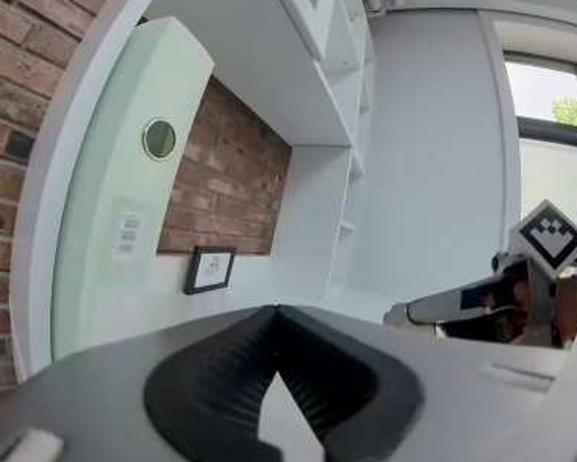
What's the camera's distance to the surface at x=368, y=269? Tell me briefly.
123.0 cm.

Determine the distance from the surface at x=163, y=25 to the surface at x=117, y=108. Tell me briefly.
They're about 7.0 cm apart.

Now determine: the surface at x=466, y=25 or the surface at x=287, y=287, which is farther from the camera? Tell me briefly.
The surface at x=466, y=25 is farther.

Ranking the surface at x=362, y=183 and the surface at x=163, y=25 by distance from the camera, which comes out farther? Tell me briefly.
The surface at x=362, y=183 is further.

If you measured straight from the surface at x=362, y=183 to the surface at x=466, y=25 with a ruler, what would you get? Tell me briefly.
Estimated: 156.5 cm.

